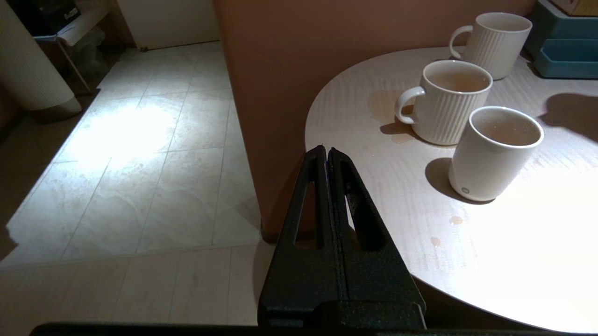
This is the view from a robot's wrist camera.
(1) Find the depth of the cup at <494, 153>. Give it in cm.
Solution: approx. 32.4 cm
(2) Depth-wise, which is further back, point <323, 97> or point <121, 205>?
Solution: point <121, 205>
(3) how far between point <398, 127> and point <72, 217>
Give it in cm.
Solution: approx. 138.6 cm
